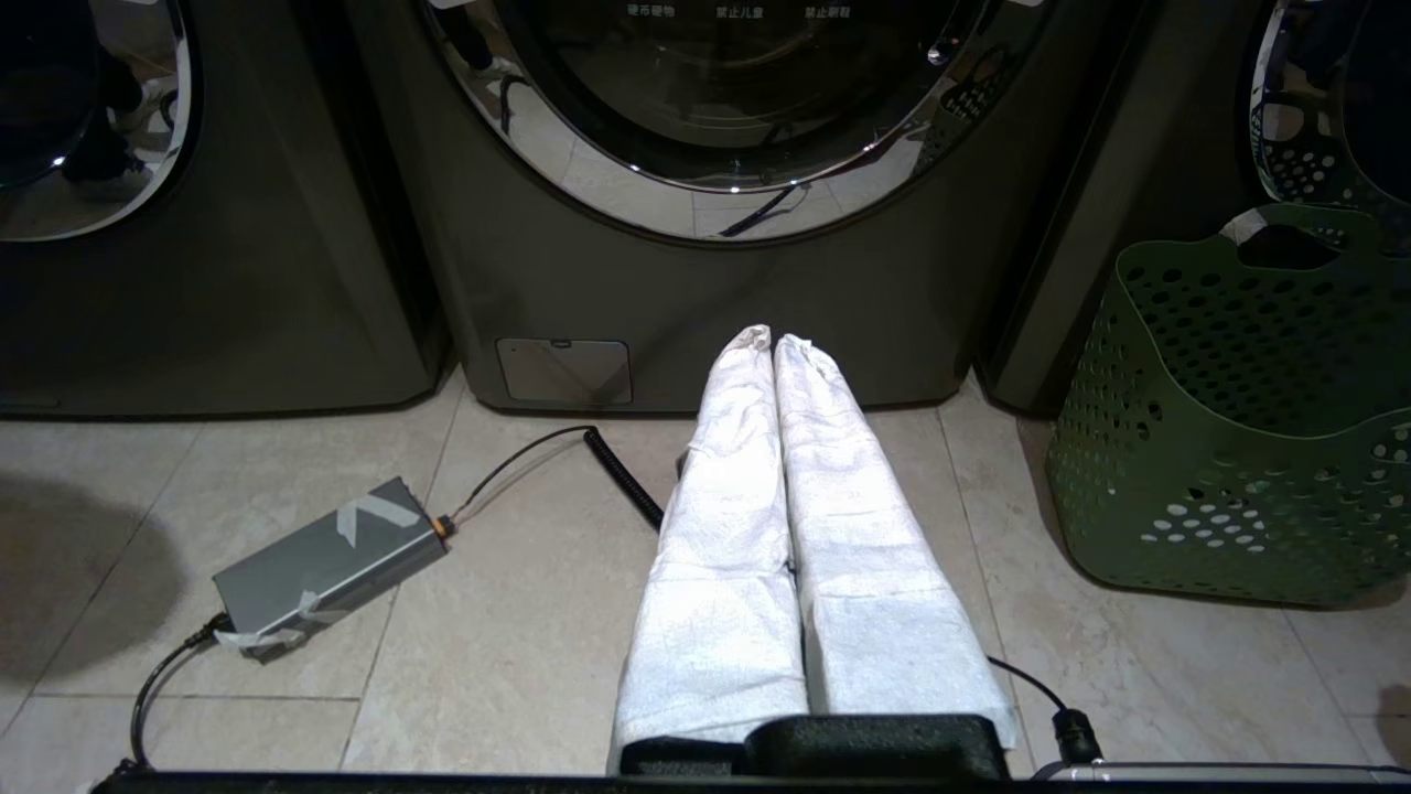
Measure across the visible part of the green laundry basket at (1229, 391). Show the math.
Physical size ≈ 37.8 cm
Opposite edges: (1229, 238), (1229, 596)
Size in the image = 596 - 238 = 358 px
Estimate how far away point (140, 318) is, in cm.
82.1
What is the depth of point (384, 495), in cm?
81.8
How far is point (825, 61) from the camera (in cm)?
64.0
